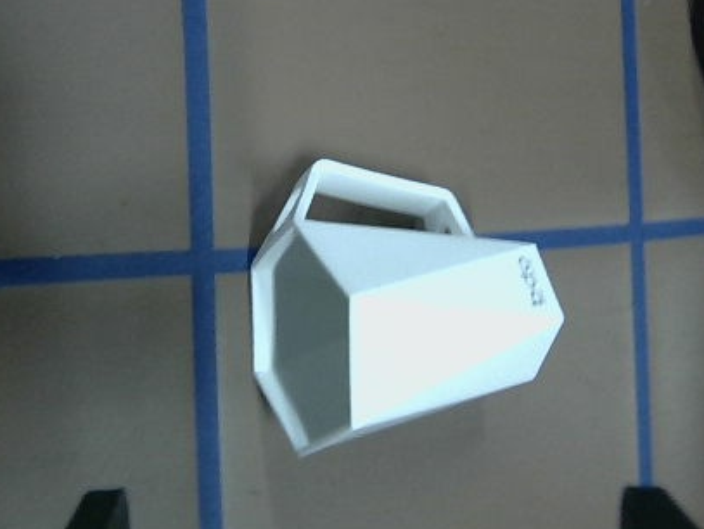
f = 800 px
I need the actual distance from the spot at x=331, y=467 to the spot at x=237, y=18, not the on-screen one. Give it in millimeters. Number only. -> 193
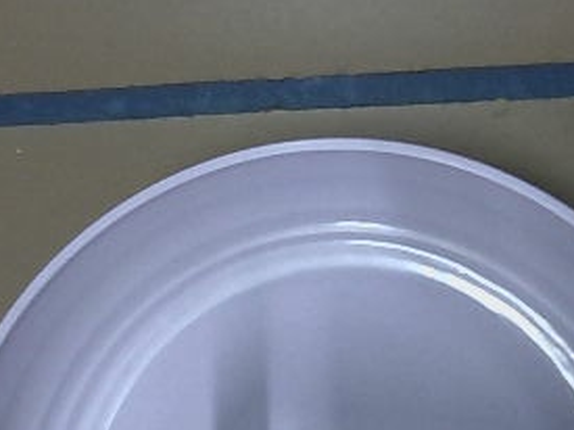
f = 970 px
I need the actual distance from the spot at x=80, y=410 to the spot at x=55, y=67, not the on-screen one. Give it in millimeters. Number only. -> 101
